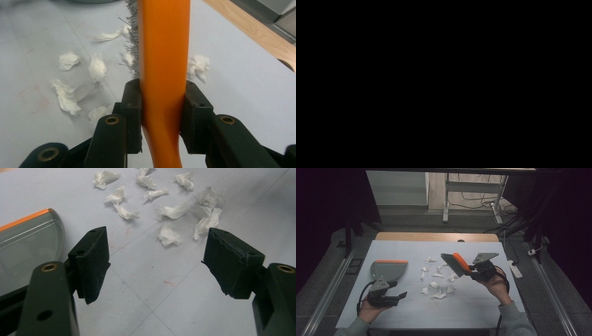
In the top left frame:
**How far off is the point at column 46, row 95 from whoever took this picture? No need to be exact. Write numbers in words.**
Ten inches.

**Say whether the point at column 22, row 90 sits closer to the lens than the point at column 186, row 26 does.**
No.

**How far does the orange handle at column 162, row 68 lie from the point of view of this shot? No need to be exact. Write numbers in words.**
Three inches.

